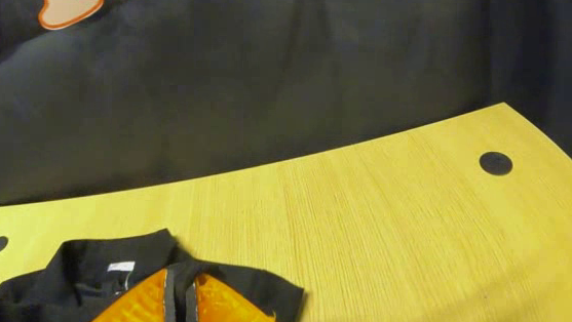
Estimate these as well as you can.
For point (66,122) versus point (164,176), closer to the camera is point (66,122).
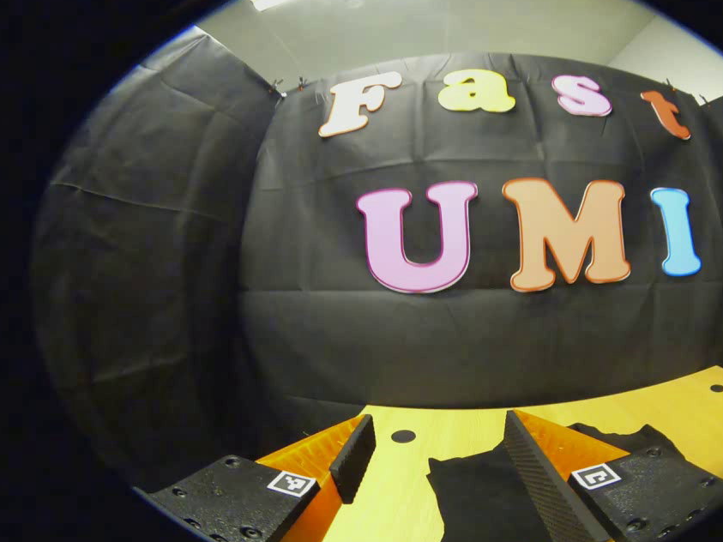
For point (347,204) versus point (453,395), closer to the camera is point (453,395).
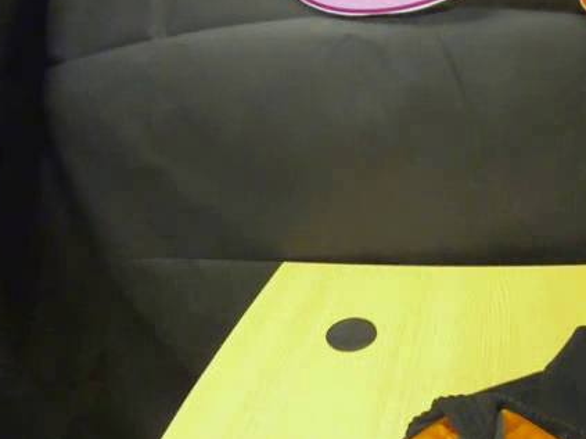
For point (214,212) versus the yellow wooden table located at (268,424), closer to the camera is the yellow wooden table located at (268,424).
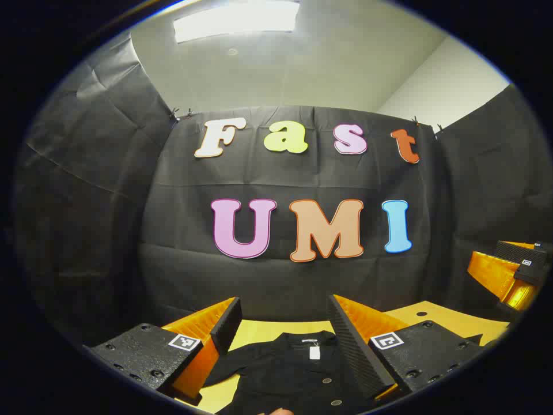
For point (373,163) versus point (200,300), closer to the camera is point (200,300).
